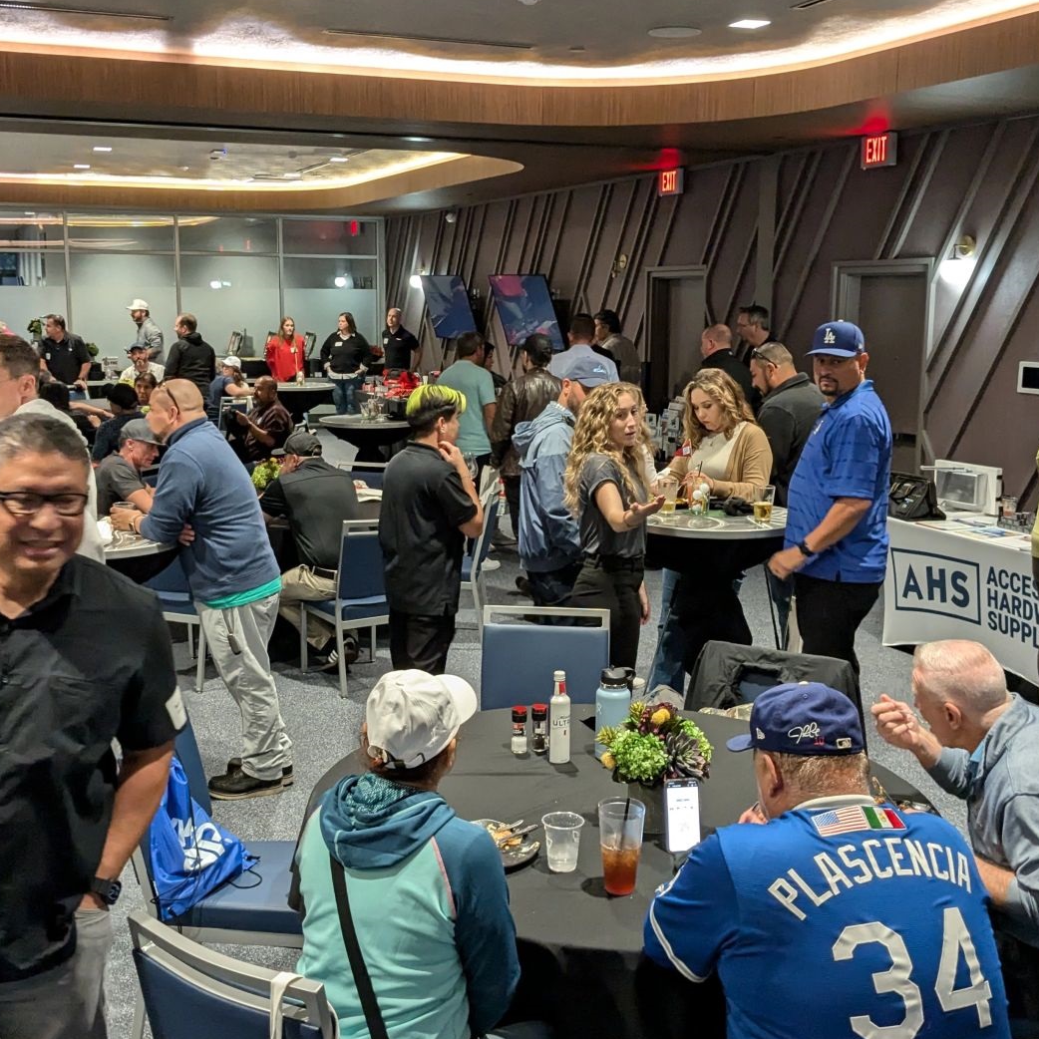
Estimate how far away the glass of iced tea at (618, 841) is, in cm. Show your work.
Opposite edges: (621, 799), (621, 897)
Actual span ≈ 20.3 cm
Span in the image = 897 − 799 = 98 px
Focal length ≈ 1180 px
Distance = focal length × actual span / span in the image = 1180 × 20.3 / 98 = 244.4 cm
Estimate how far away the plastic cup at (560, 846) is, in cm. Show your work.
Opposite edges: (562, 811), (562, 874)
Actual span ≈ 13.7 cm
Span in the image = 874 − 811 = 63 px
Distance = focal length × actual span / span in the image = 1180 × 13.7 / 63 = 256.6 cm
